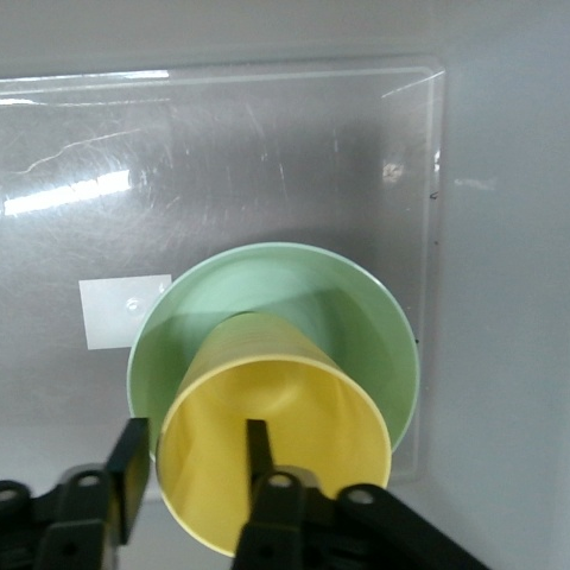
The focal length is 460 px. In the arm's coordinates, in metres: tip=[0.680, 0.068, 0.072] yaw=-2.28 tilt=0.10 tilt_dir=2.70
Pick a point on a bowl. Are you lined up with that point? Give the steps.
Bowl: pixel (340, 309)
Spot straight below the gripper: (199, 410)
Offset right in the picture ≈ 0.070 m
Offset up in the picture ≈ 0.039 m
Picture right, in the arm's axes = (cos(yaw), sin(yaw)) = (cos(-2.28), sin(-2.28)) = (-0.651, -0.759)
Picture up, in the arm's axes = (-sin(yaw), cos(yaw)) = (0.759, -0.651)
Move = offset right × picture right + offset up × picture up = 0.070 × (-0.651, -0.759) + 0.039 × (0.759, -0.651) = (-0.016, -0.079) m
Goal = tip + move = (0.680, 0.068) + (-0.016, -0.079) = (0.664, -0.011) m
Distance to move = √((-0.016)² + (-0.079)²) = 0.081 m
Lined up (within 0.02 m)? 0.081 ≥ 0.02, so no
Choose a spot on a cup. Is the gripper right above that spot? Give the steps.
Cup: pixel (322, 425)
Spot straight below the gripper: (199, 410)
Offset right in the picture ≈ 0.054 m
Offset up in the picture ≈ -0.006 m
Picture right, in the arm's axes = (cos(yaw), sin(yaw)) = (cos(-2.28), sin(-2.28)) = (-0.651, -0.759)
Picture up, in the arm's axes = (-sin(yaw), cos(yaw)) = (0.759, -0.651)
Move = offset right × picture right + offset up × picture up = 0.054 × (-0.651, -0.759) + (-0.006) × (0.759, -0.651) = (-0.040, -0.037) m
Goal = tip + move = (0.680, 0.068) + (-0.040, -0.037) = (0.640, 0.031) m
Distance to move = √((-0.040)² + (-0.037)²) = 0.054 m
Lined up (within 0.02 m)? 0.054 ≥ 0.02, so no
